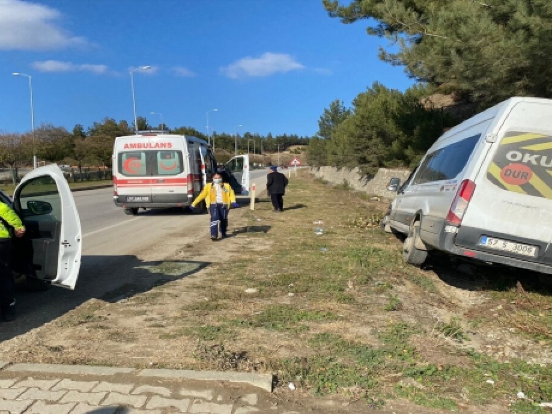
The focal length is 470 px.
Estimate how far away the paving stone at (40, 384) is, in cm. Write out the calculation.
Opposite edges: (17, 382), (56, 384)
Physical size ~ 28.6 cm
Size in the image = sqrt((56 - 17)**2 + (384 - 382)**2) = 39 px
Distance from the camera = focal length * physical size / size in the image = 470 * 28.6 / 39 = 344.7 cm
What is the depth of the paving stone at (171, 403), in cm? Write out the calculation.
Opposite edges: (148, 402), (189, 406)
Physical size ~ 27.5 cm
Size in the image = sqrt((189 - 148)**2 + (406 - 402)**2) = 41 px
Distance from the camera = focal length * physical size / size in the image = 470 * 27.5 / 41 = 315.2 cm
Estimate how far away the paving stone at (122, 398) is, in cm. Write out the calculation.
Opposite edges: (105, 397), (147, 401)
Physical size ~ 28.6 cm
Size in the image = sqrt((147 - 105)**2 + (401 - 397)**2) = 42 px
Distance from the camera = focal length * physical size / size in the image = 470 * 28.6 / 42 = 320.0 cm
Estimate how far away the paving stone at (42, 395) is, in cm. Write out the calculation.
Opposite edges: (18, 398), (67, 391)
Physical size ~ 34.7 cm
Size in the image = sqrt((67 - 18)**2 + (398 - 391)**2) = 49 px
Distance from the camera = focal length * physical size / size in the image = 470 * 34.7 / 49 = 332.8 cm
